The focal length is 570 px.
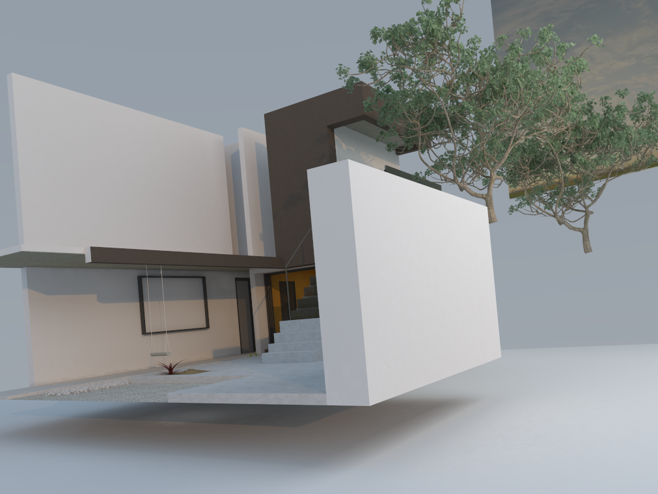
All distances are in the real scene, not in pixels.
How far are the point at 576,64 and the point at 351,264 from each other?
778 centimetres

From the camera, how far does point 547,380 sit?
10283 mm

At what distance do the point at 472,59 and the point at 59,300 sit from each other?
8789mm

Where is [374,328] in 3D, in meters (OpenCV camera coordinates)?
(0.45, 0.80, 5.60)

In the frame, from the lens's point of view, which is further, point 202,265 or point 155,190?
point 155,190

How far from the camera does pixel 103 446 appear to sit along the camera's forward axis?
7.69 metres

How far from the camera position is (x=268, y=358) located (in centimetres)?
1017

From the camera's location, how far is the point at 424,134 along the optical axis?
11186 millimetres

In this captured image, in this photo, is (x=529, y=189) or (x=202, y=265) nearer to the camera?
(x=202, y=265)

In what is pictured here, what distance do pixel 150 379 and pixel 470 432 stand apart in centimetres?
545

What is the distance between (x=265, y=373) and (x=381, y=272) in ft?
10.8

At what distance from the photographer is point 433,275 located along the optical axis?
700 centimetres

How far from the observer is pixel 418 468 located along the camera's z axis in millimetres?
5320

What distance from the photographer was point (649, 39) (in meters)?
19.9

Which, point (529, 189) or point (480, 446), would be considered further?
point (529, 189)

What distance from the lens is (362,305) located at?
17.9 feet

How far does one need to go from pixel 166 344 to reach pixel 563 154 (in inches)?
450

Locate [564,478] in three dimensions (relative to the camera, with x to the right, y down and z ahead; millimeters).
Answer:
(1970, 1928, 4646)

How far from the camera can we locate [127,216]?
41.4 ft

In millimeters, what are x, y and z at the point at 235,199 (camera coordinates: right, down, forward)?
(-2586, -1300, 16165)

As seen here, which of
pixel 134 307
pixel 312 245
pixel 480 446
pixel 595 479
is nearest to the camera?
pixel 595 479

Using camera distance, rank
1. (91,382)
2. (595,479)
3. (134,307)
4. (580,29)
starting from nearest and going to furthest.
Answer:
(595,479) < (91,382) < (134,307) < (580,29)

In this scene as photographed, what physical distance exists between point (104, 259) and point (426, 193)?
567cm
